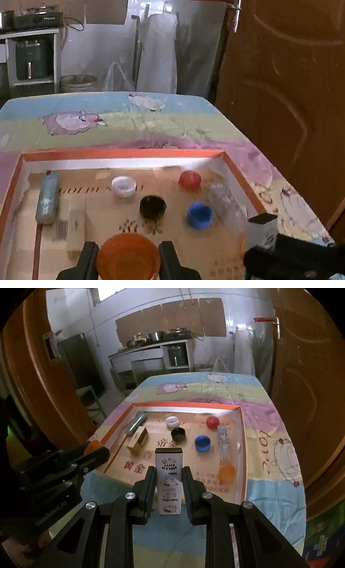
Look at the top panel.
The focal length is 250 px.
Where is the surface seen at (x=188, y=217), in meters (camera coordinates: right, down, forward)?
(0.019, 0.087, 0.275)

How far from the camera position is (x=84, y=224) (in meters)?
0.224

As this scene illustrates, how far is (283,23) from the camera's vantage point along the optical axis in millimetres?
742

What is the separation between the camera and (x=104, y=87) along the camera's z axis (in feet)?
4.359

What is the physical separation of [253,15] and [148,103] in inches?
26.23

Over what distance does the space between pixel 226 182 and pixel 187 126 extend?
18.8 centimetres

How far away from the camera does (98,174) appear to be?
324mm

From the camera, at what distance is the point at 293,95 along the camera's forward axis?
0.732 m

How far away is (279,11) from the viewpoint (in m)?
0.751

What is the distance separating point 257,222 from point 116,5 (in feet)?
6.917

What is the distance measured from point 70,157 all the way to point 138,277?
25.0 centimetres

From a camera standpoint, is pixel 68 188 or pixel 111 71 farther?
pixel 111 71

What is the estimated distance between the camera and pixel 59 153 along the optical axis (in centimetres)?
30.7

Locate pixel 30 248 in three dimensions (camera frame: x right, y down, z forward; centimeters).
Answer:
(-14.1, 10.6, 20.3)

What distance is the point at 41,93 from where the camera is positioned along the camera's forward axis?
1554 millimetres

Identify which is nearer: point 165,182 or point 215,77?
point 165,182

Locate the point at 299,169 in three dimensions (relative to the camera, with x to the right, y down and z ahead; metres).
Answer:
(0.397, 0.071, 0.697)

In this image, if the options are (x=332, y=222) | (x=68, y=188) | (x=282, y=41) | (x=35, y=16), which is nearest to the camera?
(x=68, y=188)

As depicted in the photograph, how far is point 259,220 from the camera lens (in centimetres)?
15.0

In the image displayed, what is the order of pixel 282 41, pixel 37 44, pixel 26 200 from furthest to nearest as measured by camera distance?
1. pixel 37 44
2. pixel 282 41
3. pixel 26 200

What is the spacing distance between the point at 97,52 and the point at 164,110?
1.626 m

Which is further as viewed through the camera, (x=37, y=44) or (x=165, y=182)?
(x=37, y=44)

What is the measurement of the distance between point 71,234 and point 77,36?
6.418ft
